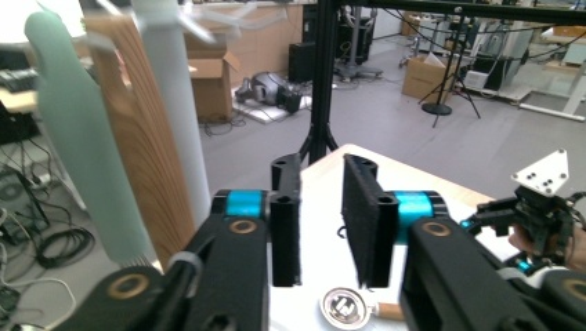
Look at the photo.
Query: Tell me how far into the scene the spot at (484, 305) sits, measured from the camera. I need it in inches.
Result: 1.9 inches, roughly.
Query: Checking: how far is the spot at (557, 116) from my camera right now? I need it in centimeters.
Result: The camera is 274.2 centimeters from the spot at (557, 116).
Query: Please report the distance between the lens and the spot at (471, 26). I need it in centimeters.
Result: 306.1 centimeters.
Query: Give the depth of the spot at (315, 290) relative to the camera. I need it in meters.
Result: It's about 0.482 meters away.
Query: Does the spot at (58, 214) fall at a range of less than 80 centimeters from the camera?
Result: nope
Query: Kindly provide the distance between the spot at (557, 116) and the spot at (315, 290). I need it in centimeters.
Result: ~336.9 centimeters
